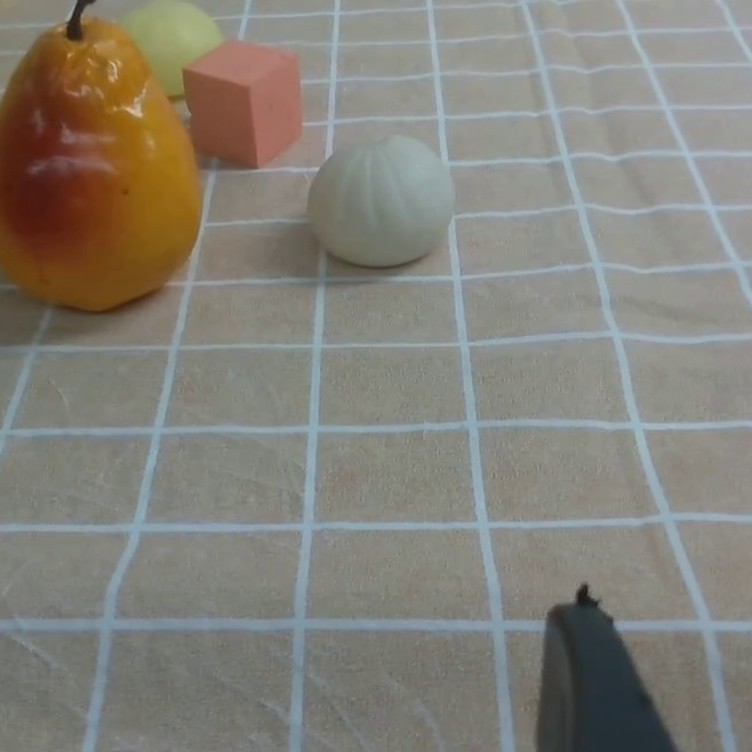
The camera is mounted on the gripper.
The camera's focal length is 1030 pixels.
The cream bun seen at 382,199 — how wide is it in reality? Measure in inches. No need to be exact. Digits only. 2
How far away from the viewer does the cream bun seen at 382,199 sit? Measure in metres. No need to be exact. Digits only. 0.34
